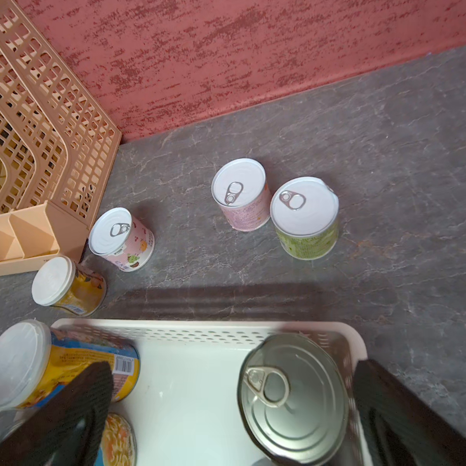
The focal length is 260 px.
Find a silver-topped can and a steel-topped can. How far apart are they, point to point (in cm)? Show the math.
Silver-topped can: pixel (242, 195), depth: about 33.9 cm
Steel-topped can: pixel (304, 207), depth: about 29.8 cm
Gap across the image: about 7.1 cm
Depth gap = 33.9 - 29.8 = 4.1 cm
Distance = sqrt(gap across the image^2 + depth gap^2) = sqrt(7.1^2 + 4.1^2) = 8.2 cm
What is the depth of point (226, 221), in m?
0.402
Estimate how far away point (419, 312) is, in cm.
26.6
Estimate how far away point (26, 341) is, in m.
0.229
